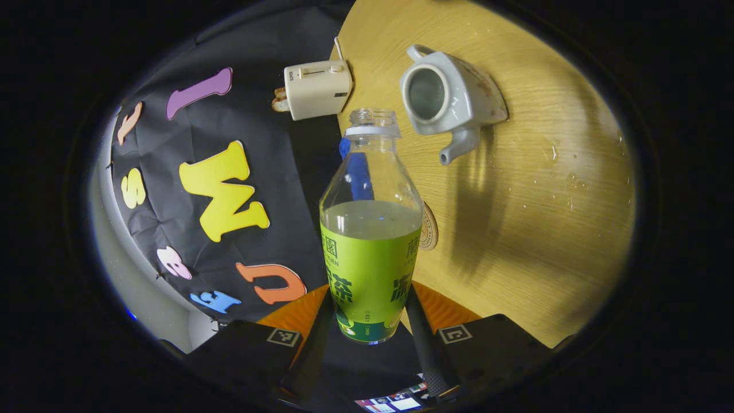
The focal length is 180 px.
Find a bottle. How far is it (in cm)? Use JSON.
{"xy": [370, 205], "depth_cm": 8.5}
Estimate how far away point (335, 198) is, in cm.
9.0
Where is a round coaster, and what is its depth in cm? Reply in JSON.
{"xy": [429, 228], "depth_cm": 26.7}
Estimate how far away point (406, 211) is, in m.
0.088
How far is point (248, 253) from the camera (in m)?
0.568
